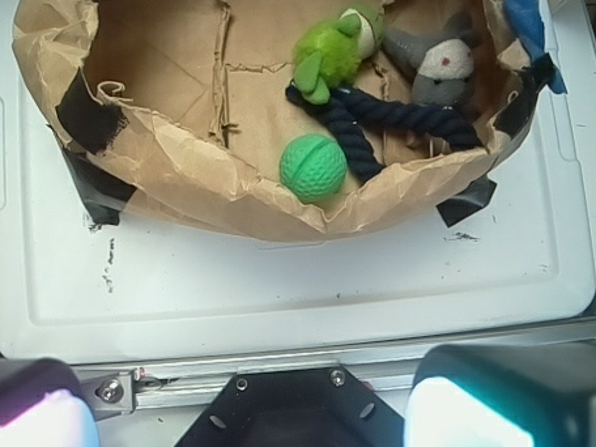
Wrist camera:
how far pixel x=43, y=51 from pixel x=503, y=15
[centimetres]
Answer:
22 cm
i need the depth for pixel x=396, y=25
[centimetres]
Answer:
32 cm
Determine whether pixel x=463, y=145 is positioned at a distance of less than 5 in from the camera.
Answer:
no
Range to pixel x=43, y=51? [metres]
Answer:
0.18 m
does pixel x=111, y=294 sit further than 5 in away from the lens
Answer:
yes
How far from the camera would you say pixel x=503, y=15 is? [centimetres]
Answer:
22 cm
